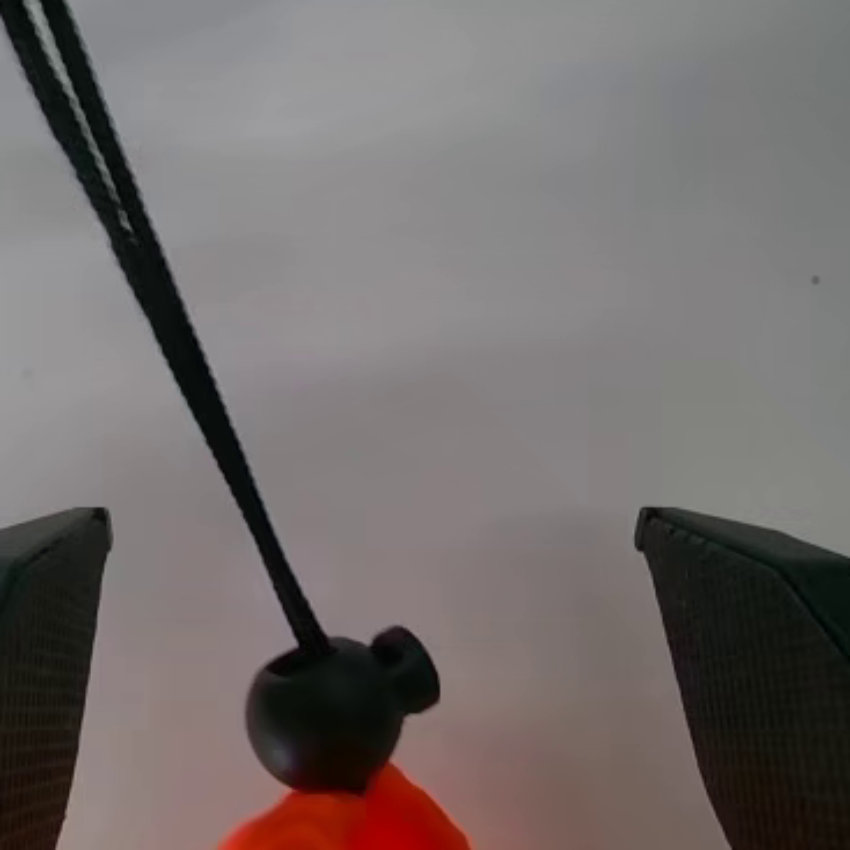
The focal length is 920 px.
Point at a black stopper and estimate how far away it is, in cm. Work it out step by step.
Pixel: (325, 714)
Edge pixels: (333, 640), (358, 791)
Size in the image = √((358 - 333)² + (791 - 640)²) = 153 px
Real size ≈ 1.7 cm
Depth = focal length × real size / size in the image = 920 × 1.7 / 153 = 10.2 cm
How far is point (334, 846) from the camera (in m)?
0.100
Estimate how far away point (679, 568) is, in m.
0.094
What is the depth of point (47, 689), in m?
0.081
